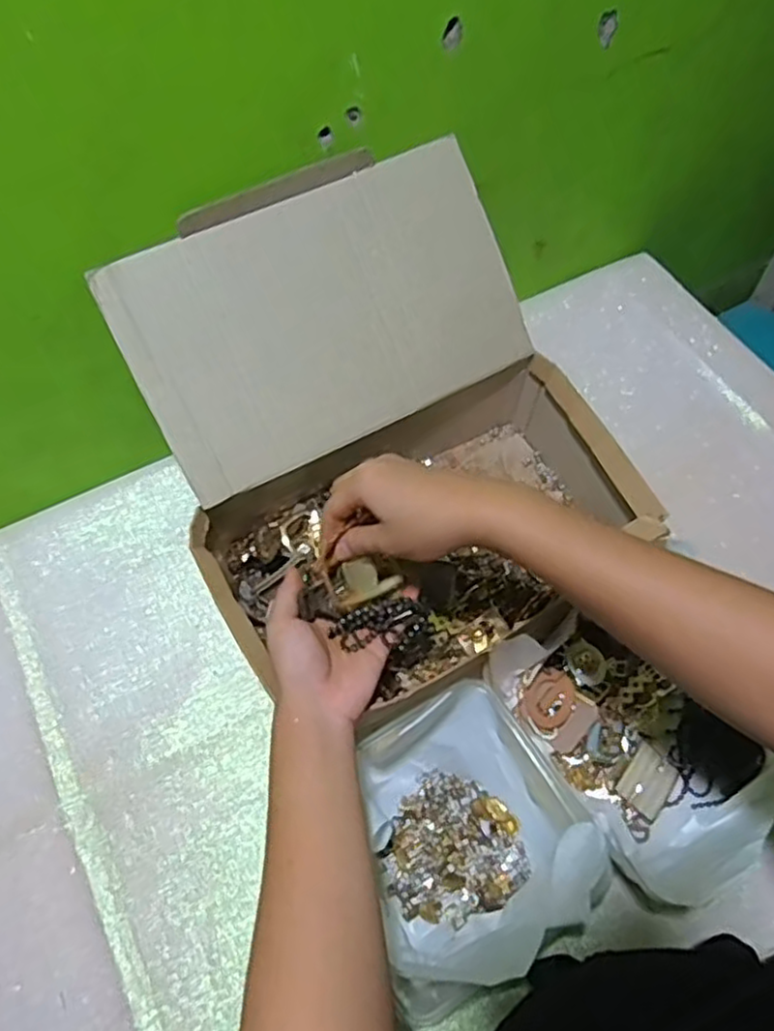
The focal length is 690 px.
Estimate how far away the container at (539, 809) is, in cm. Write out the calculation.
Edges: (391, 721), (524, 976)
Actual size ≈ 19.8 cm
Size in the image = √((524 − 391)² + (976 − 721)²) = 288 px
Distance from the camera = focal length × actual size ÷ size in the image = 690 × 19.8 ÷ 288 = 47.4 cm
